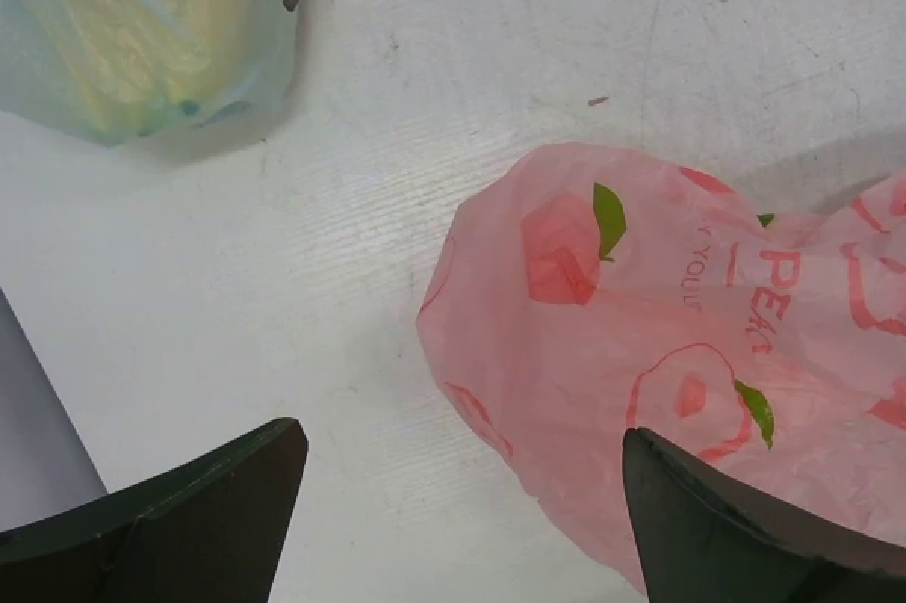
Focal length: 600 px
(1) Advance the TCP 0.24 m along its approach direction: would it remain short of the plastic bag located at (613, 293)?
Solution: Nope.
(2) Camera view: the plastic bag located at (613, 293) left or right of the gripper?
Solution: Right.
